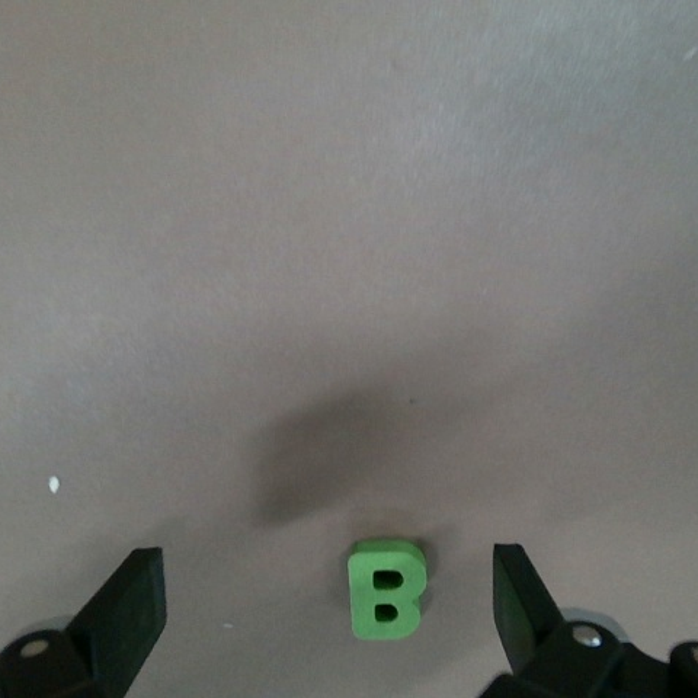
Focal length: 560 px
I'd like to know the width of the green letter. No need to be exact. 23 mm
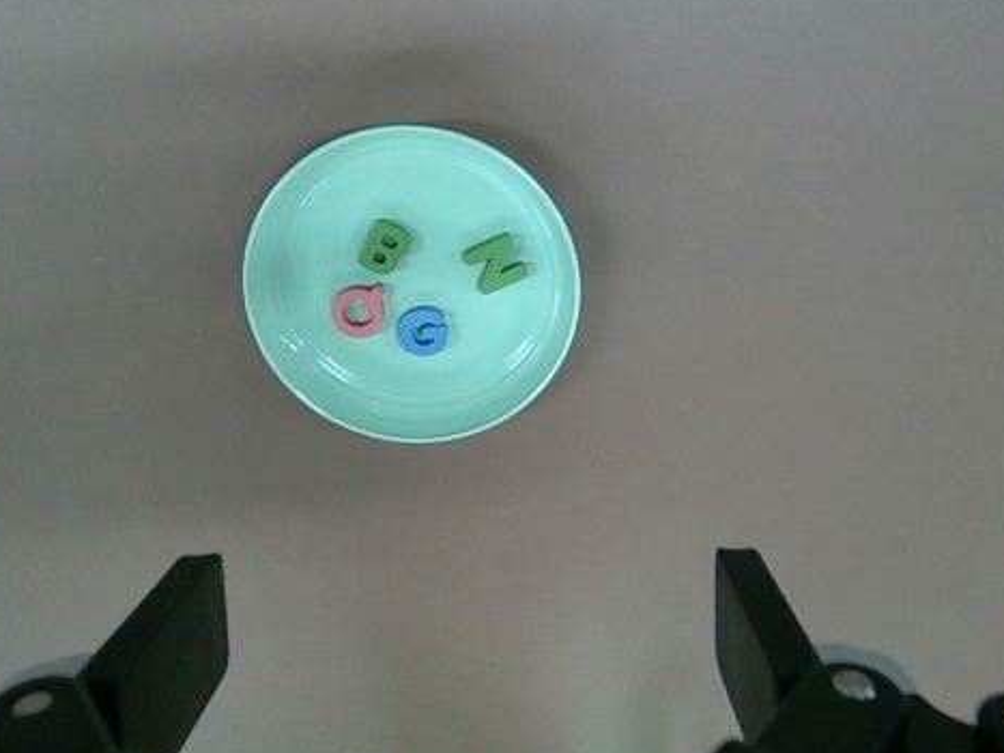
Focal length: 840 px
I'd like to know the width of the green plate. No need to be exact. 197 mm
